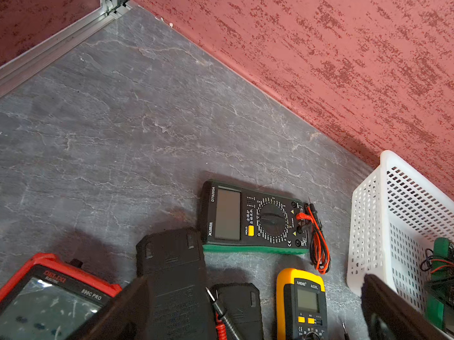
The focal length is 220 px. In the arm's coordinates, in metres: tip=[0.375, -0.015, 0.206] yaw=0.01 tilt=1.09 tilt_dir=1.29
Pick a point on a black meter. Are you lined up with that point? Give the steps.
Black meter: pixel (175, 273)
Going straight down, the gripper lands at: (180, 296)
Offset right in the image ≈ -0.007 m
Offset up in the image ≈ 0.019 m
Image right, in the arm's axes = (cos(yaw), sin(yaw)) = (cos(0.01), sin(0.01)) = (1.000, 0.010)
Image up, in the arm's axes = (-sin(yaw), cos(yaw)) = (-0.010, 1.000)
Move = offset right * image right + offset up * image up = -0.007 * (1.000, 0.010) + 0.019 * (-0.010, 1.000) = (-0.007, 0.019) m
New position = tip + move = (0.375, -0.015) + (-0.007, 0.019) = (0.368, 0.004) m
Distance to move = sqrt((-0.007)^2 + 0.019^2) = 0.02025 m
Lined up (within 0.02 m)? 0.02025 >= 0.02, so no
